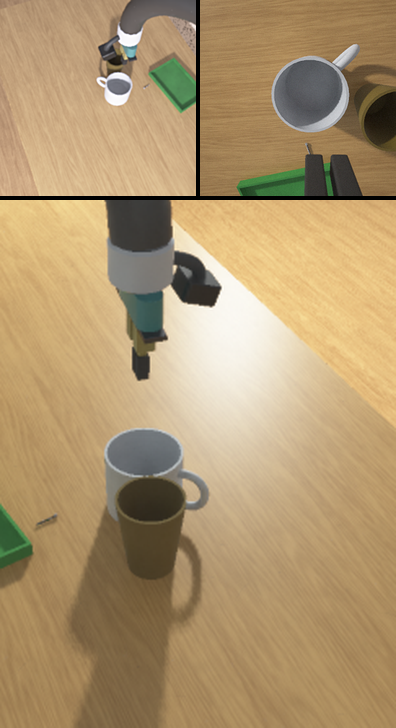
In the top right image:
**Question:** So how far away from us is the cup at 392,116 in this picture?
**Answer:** 0.230 m

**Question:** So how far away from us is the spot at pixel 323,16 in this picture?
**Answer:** 0.242 m

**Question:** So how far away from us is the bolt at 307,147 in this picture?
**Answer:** 0.293 m

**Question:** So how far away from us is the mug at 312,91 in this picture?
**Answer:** 0.267 m

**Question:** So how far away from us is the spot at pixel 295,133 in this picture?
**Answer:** 0.293 m

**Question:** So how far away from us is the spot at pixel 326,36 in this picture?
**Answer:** 0.248 m

